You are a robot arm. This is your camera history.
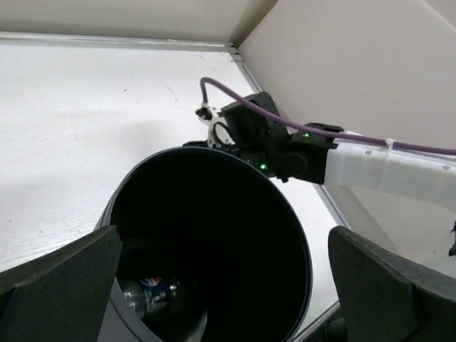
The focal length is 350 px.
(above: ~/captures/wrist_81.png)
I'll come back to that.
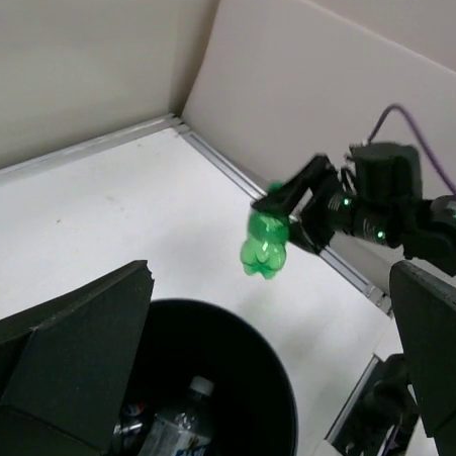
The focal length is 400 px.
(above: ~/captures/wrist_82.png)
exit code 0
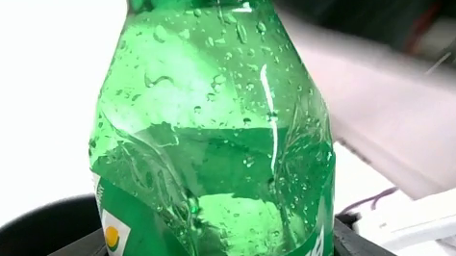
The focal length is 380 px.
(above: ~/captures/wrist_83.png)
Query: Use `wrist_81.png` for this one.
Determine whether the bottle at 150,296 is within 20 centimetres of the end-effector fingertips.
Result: no
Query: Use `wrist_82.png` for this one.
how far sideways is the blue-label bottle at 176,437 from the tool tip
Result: Should be 11.9 centimetres left.
